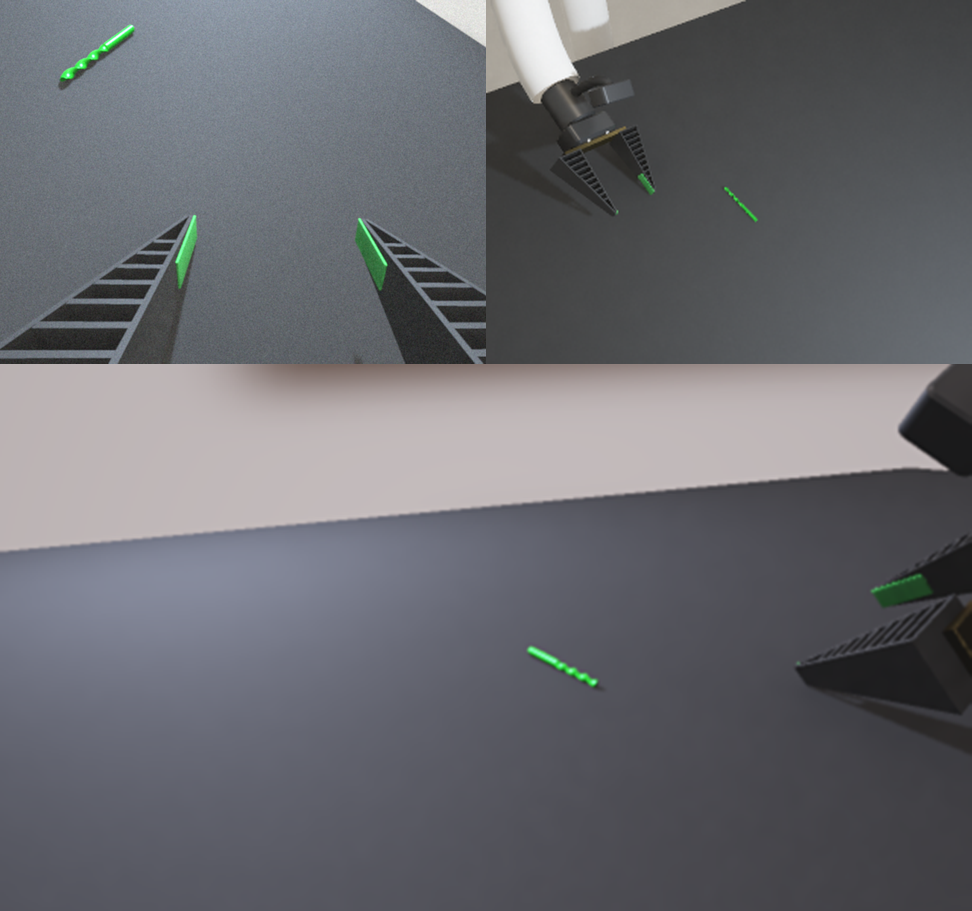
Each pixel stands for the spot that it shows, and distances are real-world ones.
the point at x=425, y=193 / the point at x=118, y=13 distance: 26 centimeters
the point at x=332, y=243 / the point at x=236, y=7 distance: 24 centimeters
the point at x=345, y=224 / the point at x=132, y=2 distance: 22 centimeters
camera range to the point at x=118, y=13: 22 centimeters
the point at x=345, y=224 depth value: 18 centimeters
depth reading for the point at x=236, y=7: 30 centimeters
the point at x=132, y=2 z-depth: 24 centimeters
